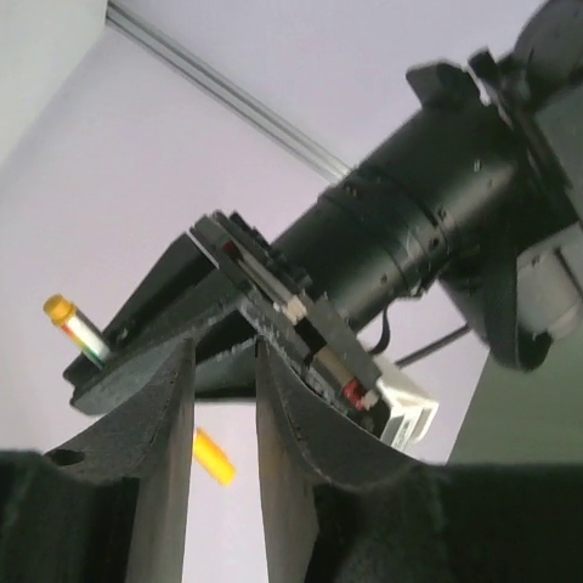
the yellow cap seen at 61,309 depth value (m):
0.200
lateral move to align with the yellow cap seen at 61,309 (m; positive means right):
-0.063
